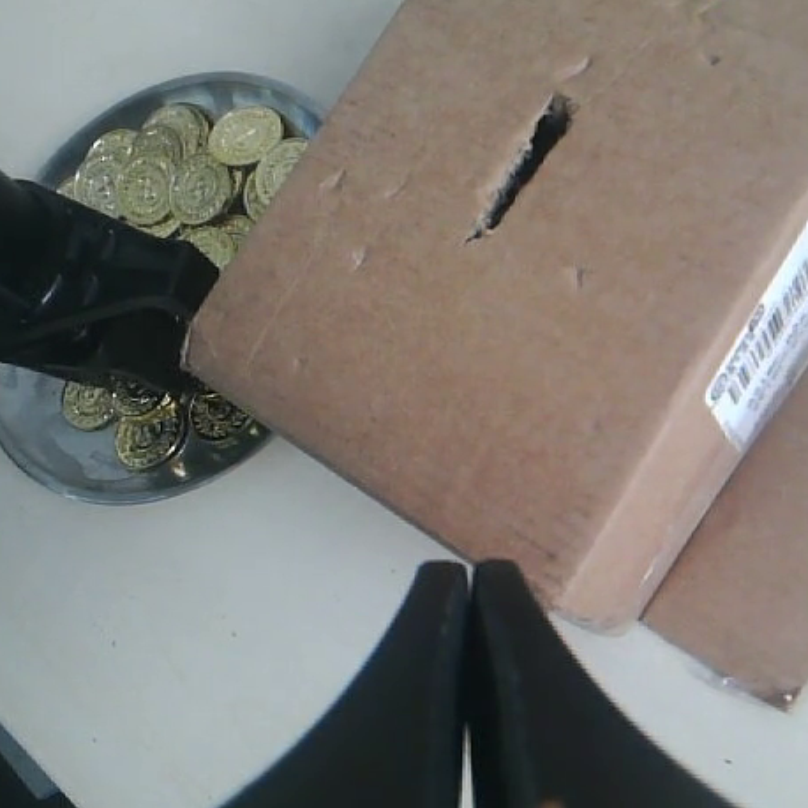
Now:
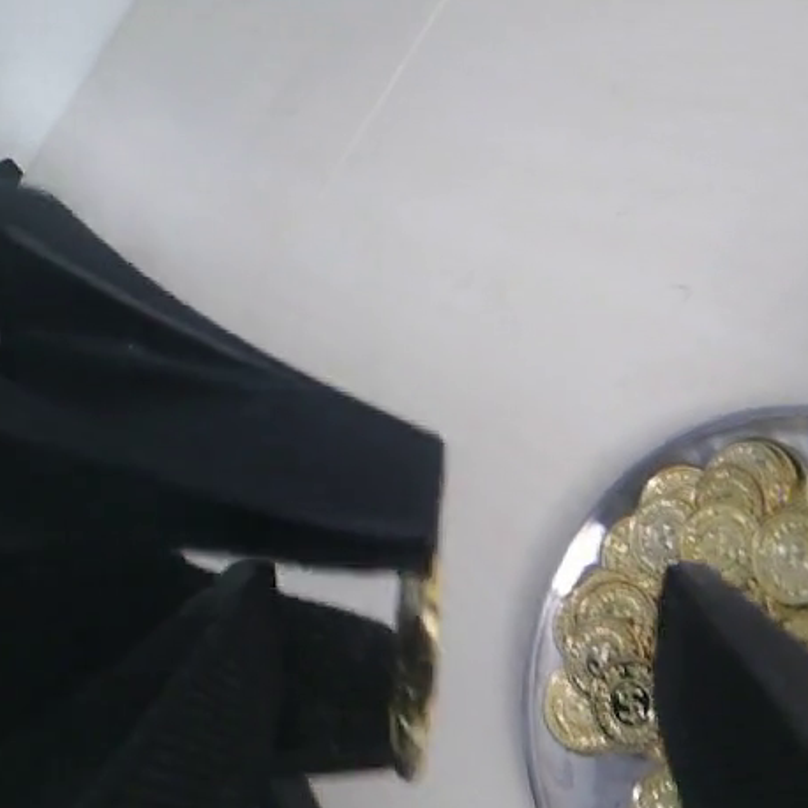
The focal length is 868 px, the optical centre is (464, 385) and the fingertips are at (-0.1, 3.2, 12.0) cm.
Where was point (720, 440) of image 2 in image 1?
[153, 104]
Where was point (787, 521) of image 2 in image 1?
[195, 163]
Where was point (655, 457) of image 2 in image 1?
[100, 122]
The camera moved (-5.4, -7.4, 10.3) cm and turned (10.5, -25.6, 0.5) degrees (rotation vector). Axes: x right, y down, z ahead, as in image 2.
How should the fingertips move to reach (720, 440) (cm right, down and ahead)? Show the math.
In image 1: (153, 104)
Lens distortion: small
With the camera's turn undone = (153, 104) rotated by (-10.5, 25.6, -0.5) degrees = (557, 285)
Disparity in x = 557 - 720 = -163 px
Pixels from centre = 557 - 464 = 93 px
Depth = (focal length * move right - pixels from centre * move ahead) / disparity = (868 * (-5.4) - 93 * 10.3) / (-163) = (-4687.2 - 957.9) / (-163) = -5645.1 / (-163) = 34.6 cm
Right of the camera = (x - centre x) * depth / focal length = (720 - 464) * 34.6 / 868 = 10.2 cm
Down from the camera = (y - centre y) * depth / focal length = (440 - 385) * 34.6 / 868 = 2.2 cm
Offset = (right, down, depth) - fingertips = (10.2, 2.2, 34.6) - (-0.1, 3.2, 12.0) = (10.3, -1.0, 22.6) cm
Between the fingers? no
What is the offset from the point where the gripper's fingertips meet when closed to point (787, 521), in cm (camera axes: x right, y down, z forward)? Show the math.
In image 1: (195, 163)
Lens distortion: small
With the camera's turn undone = (195, 163) rotated by (-10.5, 25.6, -0.5) degrees = (594, 334)
Disparity in x = 594 - 787 = -193 px
Pixels from centre = 594 - 464 = 130 px
Depth = (focal length * move right - pixels from centre * move ahead) / disparity = (868 * (-5.4) - 130 * 10.3) / (-193) = (-4687.2 - 1339) / (-193) = -6026.2 / (-193) = 31.2 cm
Right of the camera = (x - centre x) * depth / focal length = (787 - 464) * 31.2 / 868 = 11.6 cm
Down from the camera = (y - centre y) * depth / focal length = (521 - 385) * 31.2 / 868 = 4.9 cm
Offset = (right, down, depth) - fingertips = (11.6, 4.9, 31.2) - (-0.1, 3.2, 12.0) = (11.7, 1.7, 19.2) cm
Between the fingers? no
